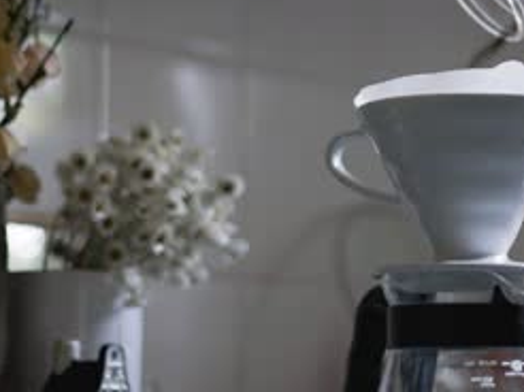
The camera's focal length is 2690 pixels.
> what is distance of the white paper filter to the camera
I need it in m. Format: JSON
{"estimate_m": 1.54}
> How far is the white flower bouquet from me, looking through this camera? I need it in m. Format: JSON
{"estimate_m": 1.65}
